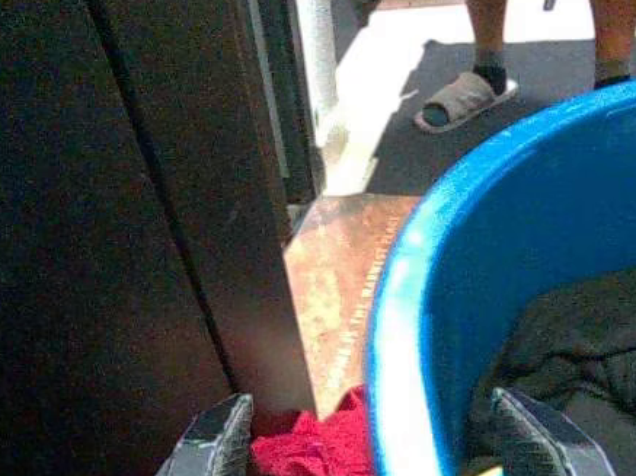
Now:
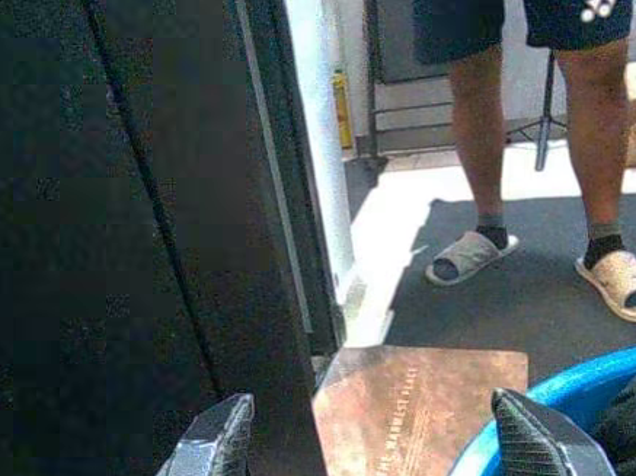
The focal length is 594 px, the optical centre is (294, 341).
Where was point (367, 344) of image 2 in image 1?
[347, 192]
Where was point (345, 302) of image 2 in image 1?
[325, 147]
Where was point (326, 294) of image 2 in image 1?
[305, 139]
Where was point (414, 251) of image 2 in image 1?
[403, 96]
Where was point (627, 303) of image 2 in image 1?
hidden
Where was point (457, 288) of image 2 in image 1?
[447, 136]
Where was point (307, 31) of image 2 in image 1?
out of view
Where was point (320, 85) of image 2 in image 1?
out of view
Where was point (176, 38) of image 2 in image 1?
out of view
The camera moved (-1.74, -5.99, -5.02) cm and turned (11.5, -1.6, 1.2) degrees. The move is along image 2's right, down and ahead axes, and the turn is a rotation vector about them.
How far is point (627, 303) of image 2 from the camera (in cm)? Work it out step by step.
Same point in image 1: hidden, so can't triangulate
Depth by eye ≈ 108.6 cm
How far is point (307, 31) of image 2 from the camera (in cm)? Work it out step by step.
Same point in image 1: out of view, so can't triangulate
Depth by eye ≈ 97.9 cm
